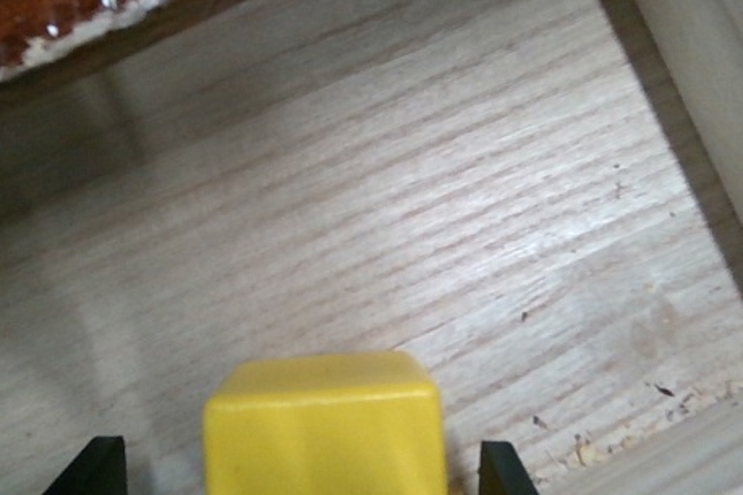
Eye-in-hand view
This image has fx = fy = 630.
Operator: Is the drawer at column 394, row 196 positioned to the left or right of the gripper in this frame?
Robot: Right, as far as I can tell.
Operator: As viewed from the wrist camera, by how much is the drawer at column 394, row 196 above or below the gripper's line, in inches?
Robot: Just 2.7in up.
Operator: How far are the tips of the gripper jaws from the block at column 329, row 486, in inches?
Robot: About 1.6in straight-line.
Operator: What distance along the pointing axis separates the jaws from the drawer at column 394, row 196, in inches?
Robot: That'd be 0.8in.
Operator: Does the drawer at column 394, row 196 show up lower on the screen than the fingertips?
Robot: No.
